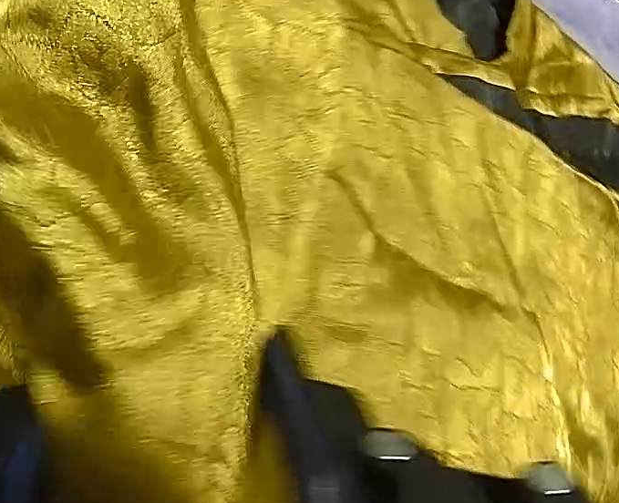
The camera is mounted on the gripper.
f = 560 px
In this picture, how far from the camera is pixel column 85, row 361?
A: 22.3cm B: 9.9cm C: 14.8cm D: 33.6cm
B
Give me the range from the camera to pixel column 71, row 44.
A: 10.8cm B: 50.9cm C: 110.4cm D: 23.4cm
A
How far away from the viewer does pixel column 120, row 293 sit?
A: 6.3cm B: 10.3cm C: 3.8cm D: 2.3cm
B
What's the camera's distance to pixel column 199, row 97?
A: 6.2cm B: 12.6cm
B
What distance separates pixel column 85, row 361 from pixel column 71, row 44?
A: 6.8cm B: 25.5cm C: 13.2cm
A
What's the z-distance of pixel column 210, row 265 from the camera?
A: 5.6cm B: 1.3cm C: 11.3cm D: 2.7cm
C
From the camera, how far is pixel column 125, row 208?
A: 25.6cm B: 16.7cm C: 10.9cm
C
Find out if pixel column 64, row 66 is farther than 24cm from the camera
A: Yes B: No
B
